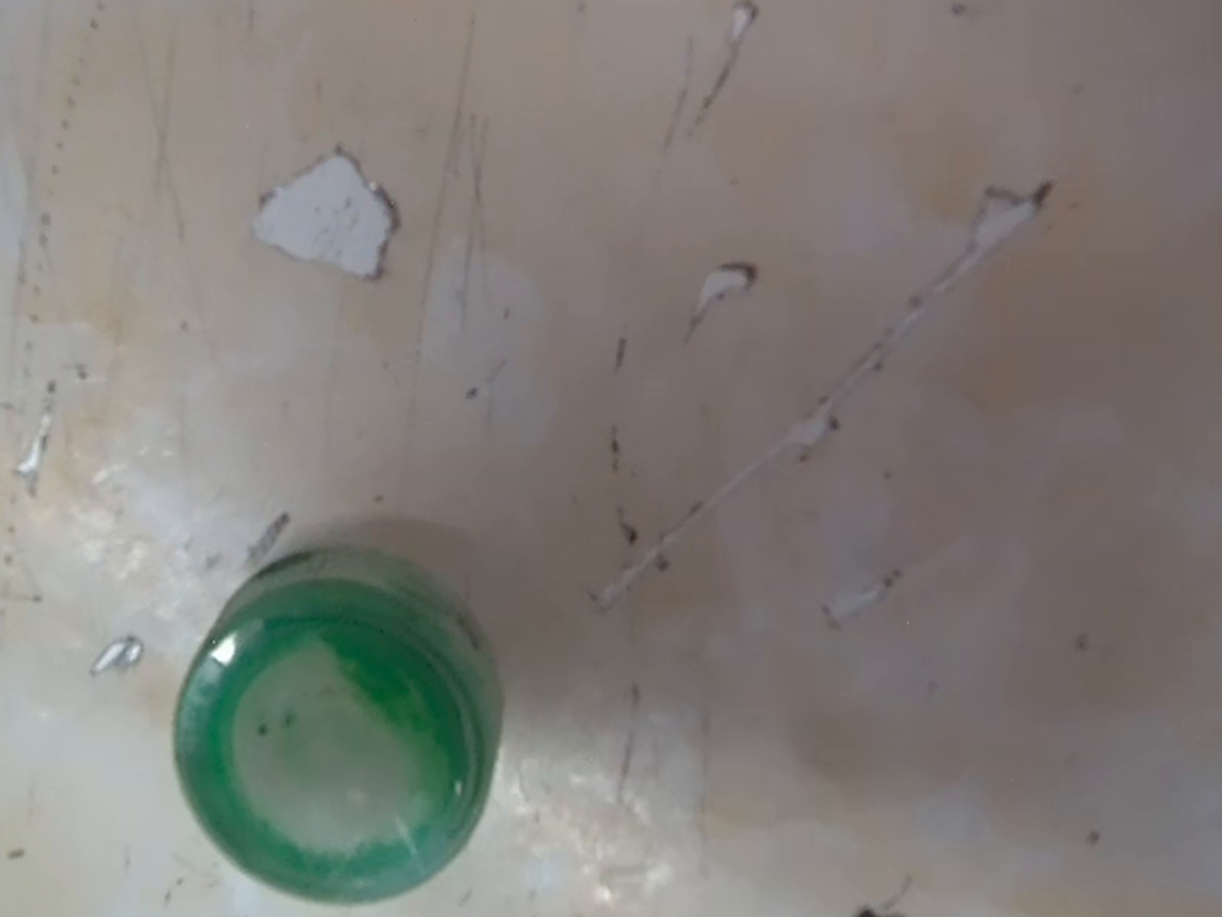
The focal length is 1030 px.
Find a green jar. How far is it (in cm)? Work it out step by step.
Pixel: (340, 691)
Edges: (198, 653), (485, 797)
Apparent size = sqrt((485 - 198)^2 + (797 - 653)^2) = 321 px
Actual size ≈ 3.2 cm
Distance from the camera = focal length * actual size / apparent size = 1030 * 3.2 / 321 = 10.3 cm
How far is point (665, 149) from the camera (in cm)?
10.0
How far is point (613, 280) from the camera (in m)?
0.103
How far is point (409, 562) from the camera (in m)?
0.111
